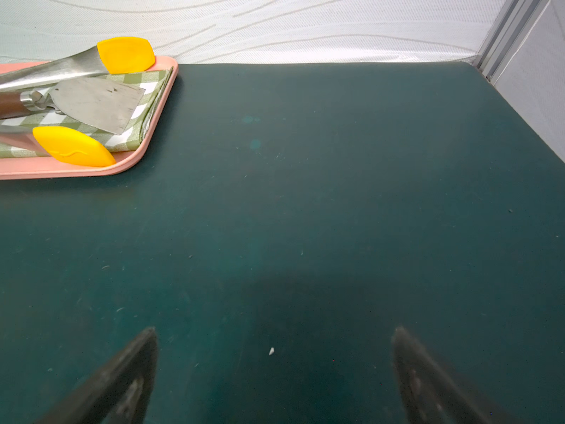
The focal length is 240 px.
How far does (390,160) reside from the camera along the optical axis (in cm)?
25.3

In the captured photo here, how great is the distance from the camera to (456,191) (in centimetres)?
23.2

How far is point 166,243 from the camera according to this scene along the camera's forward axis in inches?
7.51

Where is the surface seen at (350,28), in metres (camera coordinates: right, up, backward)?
(0.099, 0.253, -0.353)

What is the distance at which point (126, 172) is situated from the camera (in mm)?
233

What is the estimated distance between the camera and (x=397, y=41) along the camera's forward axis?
0.366 meters

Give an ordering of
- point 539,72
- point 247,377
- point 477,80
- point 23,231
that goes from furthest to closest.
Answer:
point 477,80
point 539,72
point 23,231
point 247,377

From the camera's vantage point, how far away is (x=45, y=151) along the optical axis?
23.1 cm

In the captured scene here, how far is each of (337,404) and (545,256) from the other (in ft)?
0.641

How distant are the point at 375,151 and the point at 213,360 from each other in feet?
0.762

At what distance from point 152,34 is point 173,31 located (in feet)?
0.110

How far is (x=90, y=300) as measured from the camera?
0.539 feet

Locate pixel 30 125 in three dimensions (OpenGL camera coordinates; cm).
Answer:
(-29.2, 9.3, -25.8)

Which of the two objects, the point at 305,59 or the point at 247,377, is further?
the point at 305,59

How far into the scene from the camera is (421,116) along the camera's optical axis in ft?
0.979

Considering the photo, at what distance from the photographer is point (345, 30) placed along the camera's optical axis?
355 millimetres

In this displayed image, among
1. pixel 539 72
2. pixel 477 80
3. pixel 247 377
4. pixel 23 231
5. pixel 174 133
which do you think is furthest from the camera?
pixel 477 80

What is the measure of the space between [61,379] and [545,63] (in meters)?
0.559

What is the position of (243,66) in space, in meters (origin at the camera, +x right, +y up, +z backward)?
(-0.062, 0.215, -0.371)

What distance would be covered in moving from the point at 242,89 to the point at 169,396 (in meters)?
0.323

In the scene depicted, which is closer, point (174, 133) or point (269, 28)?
point (174, 133)

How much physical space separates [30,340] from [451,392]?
22.9cm
